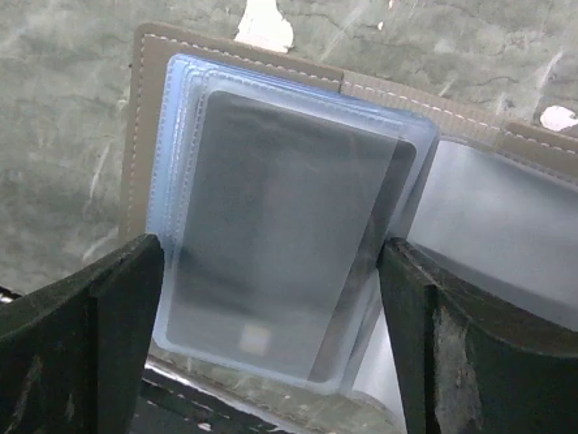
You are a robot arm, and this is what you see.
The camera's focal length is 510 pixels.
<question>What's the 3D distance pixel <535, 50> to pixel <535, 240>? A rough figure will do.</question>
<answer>My estimate is 5 cm.</answer>
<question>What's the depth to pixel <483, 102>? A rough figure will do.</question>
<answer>Looks like 13 cm.</answer>
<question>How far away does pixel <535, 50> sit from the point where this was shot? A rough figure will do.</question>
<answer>Depth: 12 cm.</answer>
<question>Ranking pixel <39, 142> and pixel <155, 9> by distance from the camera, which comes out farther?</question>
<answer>Pixel <39, 142> sits farther back.</answer>
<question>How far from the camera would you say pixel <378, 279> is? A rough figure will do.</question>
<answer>It's roughly 15 cm from the lens.</answer>
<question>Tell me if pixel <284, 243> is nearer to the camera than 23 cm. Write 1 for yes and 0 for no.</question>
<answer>1</answer>
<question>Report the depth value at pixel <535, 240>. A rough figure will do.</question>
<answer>About 13 cm.</answer>
